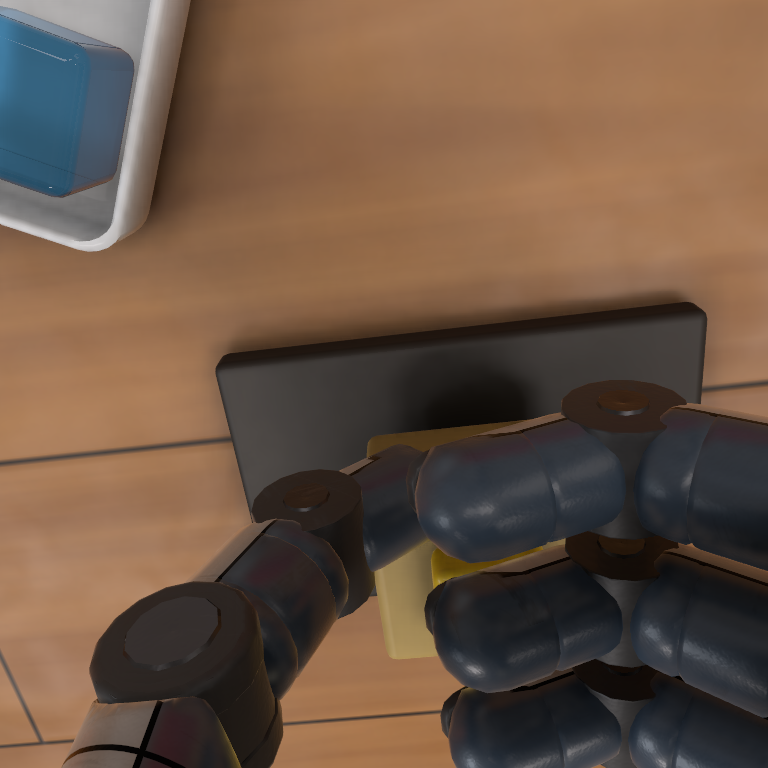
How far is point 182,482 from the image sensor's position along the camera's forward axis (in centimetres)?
22.0

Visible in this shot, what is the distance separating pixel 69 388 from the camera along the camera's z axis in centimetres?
20.7

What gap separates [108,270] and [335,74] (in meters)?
0.084

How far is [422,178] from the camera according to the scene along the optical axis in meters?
0.180

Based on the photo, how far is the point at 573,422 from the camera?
0.086 metres

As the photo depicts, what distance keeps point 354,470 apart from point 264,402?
3.04 inches

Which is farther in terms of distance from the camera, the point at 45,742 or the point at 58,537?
the point at 45,742

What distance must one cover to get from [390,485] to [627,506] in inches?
1.79

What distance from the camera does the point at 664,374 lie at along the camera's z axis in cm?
19.0

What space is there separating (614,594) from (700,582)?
0.037 ft

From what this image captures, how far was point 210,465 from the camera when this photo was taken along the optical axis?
21.8 centimetres

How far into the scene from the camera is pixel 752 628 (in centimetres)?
8.3

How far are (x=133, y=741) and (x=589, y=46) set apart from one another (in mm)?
174

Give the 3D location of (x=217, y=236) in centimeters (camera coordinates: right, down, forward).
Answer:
(-4.7, -4.1, 18.7)

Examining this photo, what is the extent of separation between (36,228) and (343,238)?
77 millimetres

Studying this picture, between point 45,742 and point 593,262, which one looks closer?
point 593,262

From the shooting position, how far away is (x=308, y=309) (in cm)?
19.6

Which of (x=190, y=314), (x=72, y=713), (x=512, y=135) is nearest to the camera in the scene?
(x=512, y=135)

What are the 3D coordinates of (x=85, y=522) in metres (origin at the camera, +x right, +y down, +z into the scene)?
(-0.102, 0.047, 0.227)

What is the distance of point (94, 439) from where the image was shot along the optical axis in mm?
214

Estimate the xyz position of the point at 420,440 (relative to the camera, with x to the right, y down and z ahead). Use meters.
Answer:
(0.010, 0.015, 0.177)

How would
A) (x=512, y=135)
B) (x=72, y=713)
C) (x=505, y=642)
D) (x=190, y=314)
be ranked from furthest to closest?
(x=72, y=713) > (x=190, y=314) > (x=512, y=135) > (x=505, y=642)

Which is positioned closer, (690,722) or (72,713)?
(690,722)
